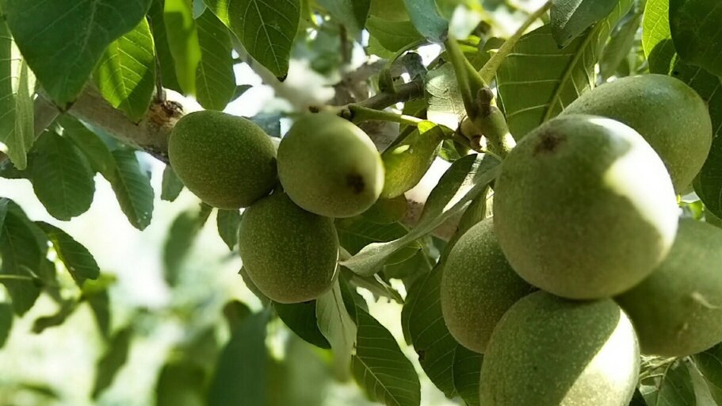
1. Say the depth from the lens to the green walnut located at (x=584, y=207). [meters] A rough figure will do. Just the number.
0.29
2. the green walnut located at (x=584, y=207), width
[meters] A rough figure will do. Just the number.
0.04
